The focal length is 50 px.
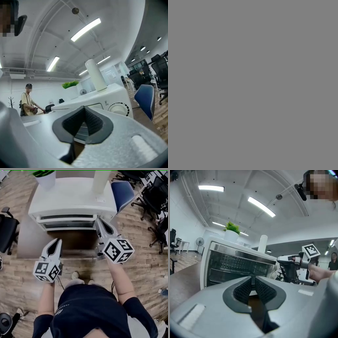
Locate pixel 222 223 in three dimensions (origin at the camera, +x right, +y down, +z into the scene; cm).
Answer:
(-286.6, -282.6, 362.2)

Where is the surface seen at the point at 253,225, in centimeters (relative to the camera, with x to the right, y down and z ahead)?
(-3.2, -250.4, 393.6)

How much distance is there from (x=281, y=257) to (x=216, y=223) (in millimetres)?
4932

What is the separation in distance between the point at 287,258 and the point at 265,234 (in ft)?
14.220

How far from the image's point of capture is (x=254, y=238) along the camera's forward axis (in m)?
5.627

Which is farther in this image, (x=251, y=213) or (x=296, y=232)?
(x=251, y=213)

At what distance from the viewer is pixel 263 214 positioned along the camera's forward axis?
2.568 m

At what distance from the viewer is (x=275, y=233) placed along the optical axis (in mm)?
3079

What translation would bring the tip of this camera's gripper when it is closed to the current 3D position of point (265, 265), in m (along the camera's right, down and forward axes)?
(0.061, 0.020, 0.176)

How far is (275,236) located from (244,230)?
3154mm

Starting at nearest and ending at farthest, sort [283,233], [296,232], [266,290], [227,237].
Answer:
[266,290]
[227,237]
[296,232]
[283,233]

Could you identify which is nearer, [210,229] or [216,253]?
[216,253]

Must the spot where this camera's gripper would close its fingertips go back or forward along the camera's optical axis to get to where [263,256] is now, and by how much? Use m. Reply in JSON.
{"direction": "forward", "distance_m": 0.134}

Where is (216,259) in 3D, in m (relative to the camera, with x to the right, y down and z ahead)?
(-0.159, 0.022, 0.180)

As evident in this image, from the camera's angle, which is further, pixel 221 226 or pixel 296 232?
pixel 221 226

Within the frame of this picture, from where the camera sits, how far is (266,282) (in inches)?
2.92

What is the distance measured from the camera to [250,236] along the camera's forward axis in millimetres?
5343

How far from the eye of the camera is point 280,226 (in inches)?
106.36

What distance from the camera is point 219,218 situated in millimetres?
3308

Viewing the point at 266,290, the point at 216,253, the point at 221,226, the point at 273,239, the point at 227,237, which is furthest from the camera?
the point at 221,226

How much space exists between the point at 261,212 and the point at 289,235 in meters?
2.104

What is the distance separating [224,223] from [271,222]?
4024 millimetres

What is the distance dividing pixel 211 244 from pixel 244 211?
376.2 centimetres

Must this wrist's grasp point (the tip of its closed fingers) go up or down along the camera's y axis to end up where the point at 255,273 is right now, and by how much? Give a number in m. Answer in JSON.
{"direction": "down", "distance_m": 0.058}

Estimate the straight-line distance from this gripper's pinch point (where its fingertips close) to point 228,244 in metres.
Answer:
0.140

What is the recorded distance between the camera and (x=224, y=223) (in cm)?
371.7

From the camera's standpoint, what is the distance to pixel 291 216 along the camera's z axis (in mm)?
1940
